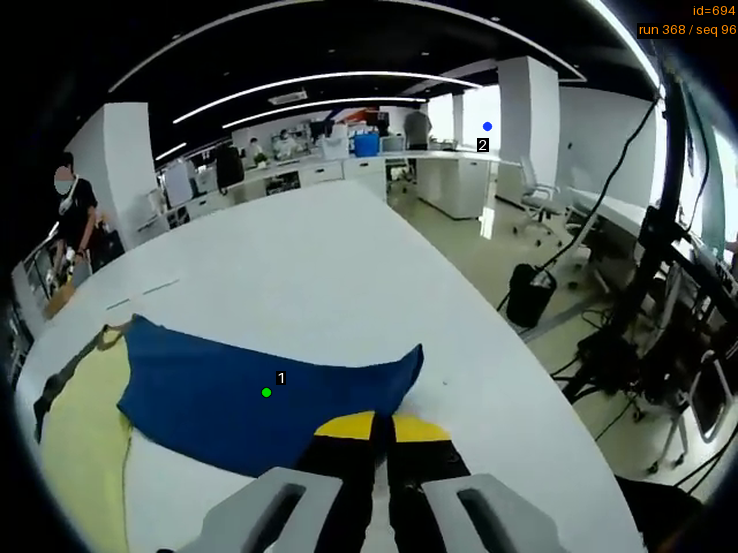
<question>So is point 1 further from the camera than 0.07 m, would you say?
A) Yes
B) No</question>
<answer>A</answer>
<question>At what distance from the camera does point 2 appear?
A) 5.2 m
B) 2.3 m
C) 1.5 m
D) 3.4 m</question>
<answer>D</answer>
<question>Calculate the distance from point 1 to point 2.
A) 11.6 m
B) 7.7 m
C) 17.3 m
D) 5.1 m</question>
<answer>D</answer>
